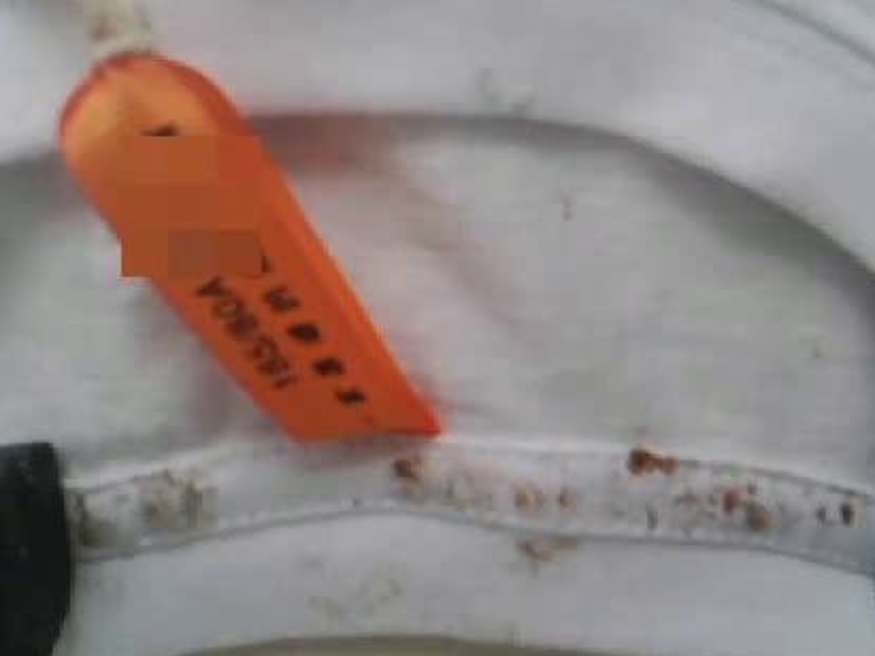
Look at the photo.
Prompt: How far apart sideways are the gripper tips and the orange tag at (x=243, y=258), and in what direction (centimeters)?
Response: Should be 2.4 cm to the left.

